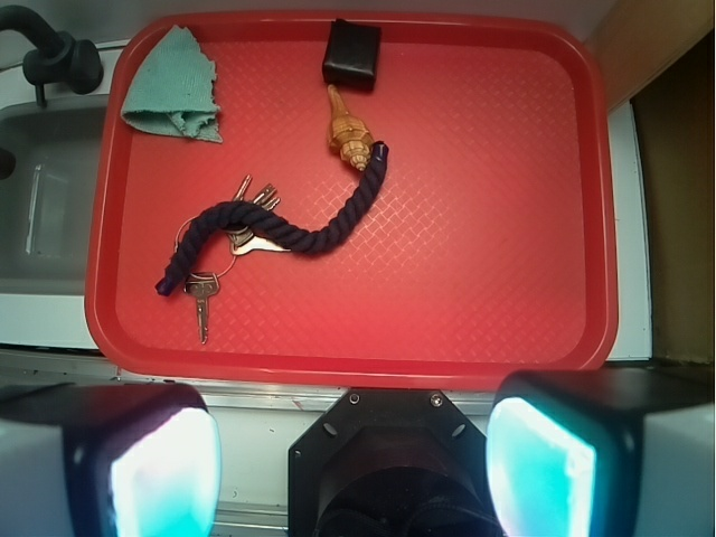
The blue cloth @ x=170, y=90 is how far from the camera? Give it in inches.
Close to 11.5 in.
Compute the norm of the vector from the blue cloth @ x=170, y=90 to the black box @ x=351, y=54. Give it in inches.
5.9 in or so.
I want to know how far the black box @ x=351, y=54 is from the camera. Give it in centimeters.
I'd say 29.1 cm.
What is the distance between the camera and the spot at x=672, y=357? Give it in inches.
10.9 in or so.
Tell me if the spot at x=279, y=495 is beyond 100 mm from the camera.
Yes
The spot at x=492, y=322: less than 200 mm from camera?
No
